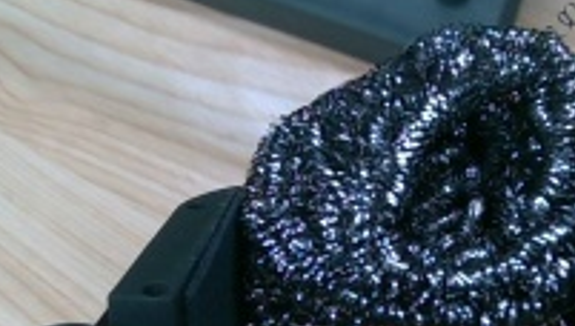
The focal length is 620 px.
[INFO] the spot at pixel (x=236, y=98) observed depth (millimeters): 184
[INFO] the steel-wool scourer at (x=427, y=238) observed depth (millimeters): 73
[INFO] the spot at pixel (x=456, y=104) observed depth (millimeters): 80
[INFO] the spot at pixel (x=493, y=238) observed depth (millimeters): 72
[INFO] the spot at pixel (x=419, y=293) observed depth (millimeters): 68
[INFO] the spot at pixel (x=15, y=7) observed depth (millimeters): 215
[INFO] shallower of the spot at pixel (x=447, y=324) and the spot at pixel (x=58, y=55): spot at pixel (x=447, y=324)
